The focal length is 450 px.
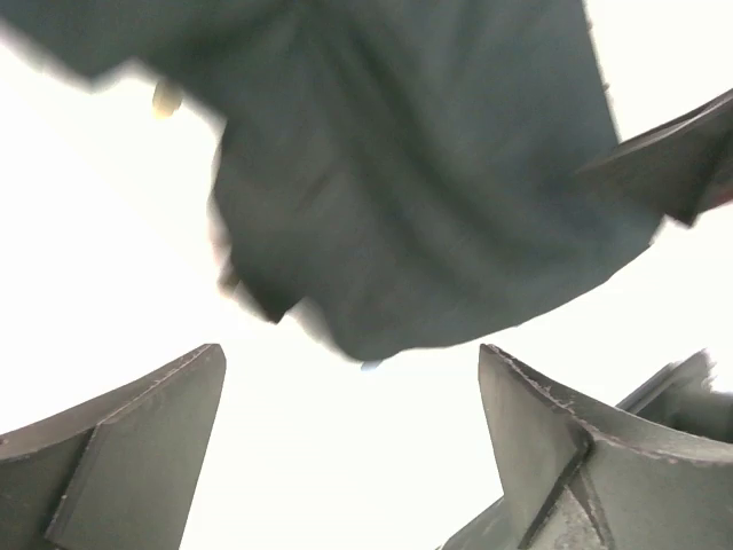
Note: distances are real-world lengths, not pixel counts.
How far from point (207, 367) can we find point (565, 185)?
0.344 m

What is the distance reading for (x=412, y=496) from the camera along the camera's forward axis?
295 mm

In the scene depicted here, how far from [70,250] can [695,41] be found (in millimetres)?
662

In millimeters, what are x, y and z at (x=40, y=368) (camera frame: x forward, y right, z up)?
(184, -139, -37)

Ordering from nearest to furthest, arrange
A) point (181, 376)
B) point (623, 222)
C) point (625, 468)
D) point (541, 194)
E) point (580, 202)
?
point (625, 468)
point (181, 376)
point (541, 194)
point (580, 202)
point (623, 222)

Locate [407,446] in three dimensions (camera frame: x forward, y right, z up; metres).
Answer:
(0.292, 0.022, -0.110)

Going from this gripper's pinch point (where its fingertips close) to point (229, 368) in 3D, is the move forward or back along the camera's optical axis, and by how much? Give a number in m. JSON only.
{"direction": "forward", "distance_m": 0.079}

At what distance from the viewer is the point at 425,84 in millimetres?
296

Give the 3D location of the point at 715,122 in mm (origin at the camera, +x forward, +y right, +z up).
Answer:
(220, 171, 78)

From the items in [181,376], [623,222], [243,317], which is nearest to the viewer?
[181,376]

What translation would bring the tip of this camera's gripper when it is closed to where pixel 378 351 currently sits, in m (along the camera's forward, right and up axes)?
(0.130, 0.011, -0.021)

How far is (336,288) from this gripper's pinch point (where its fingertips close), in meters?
0.115

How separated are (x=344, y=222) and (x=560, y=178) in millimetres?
218

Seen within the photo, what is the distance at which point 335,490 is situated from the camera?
262mm

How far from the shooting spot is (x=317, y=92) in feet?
0.824

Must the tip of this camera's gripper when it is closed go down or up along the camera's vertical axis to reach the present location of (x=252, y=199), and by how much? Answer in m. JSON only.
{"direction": "up", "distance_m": 0.065}

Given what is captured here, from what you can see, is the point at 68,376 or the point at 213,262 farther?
the point at 213,262

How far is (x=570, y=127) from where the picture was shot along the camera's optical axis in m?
0.388

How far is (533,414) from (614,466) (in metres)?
0.032

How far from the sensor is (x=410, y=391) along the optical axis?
0.293 metres

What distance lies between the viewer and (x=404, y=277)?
28.8 cm

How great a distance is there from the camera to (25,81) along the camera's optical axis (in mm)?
180

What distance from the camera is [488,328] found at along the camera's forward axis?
333 millimetres

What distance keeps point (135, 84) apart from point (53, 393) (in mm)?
141

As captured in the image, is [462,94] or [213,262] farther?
[462,94]

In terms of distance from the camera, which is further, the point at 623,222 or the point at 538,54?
the point at 623,222

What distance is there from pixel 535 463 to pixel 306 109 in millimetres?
215
